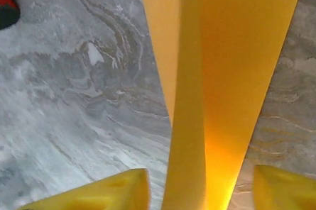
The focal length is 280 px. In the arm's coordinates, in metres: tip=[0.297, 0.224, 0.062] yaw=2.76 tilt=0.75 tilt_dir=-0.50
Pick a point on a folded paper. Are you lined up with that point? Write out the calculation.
Folded paper: pixel (240, 47)
Going straight down, the gripper lands at: (271, 125)
Gap right in the picture ~ -0.014 m
Gap up in the picture ~ 0.035 m
Picture right, in the arm's axes = (cos(yaw), sin(yaw)) = (cos(2.76), sin(2.76)) = (-0.928, 0.372)
Picture up, in the arm's axes = (-sin(yaw), cos(yaw)) = (-0.372, -0.928)
Move = gap right * picture right + gap up * picture up = -0.014 * (-0.928, 0.372) + 0.035 * (-0.372, -0.928) = (0.000, -0.038) m
New position = tip + move = (0.297, 0.224) + (0.000, -0.038) = (0.297, 0.186) m
Length of the move = sqrt(0.000**2 + (-0.038)**2) = 0.038 m
Lined up (within 0.02 m)? 0.038 >= 0.02, so no
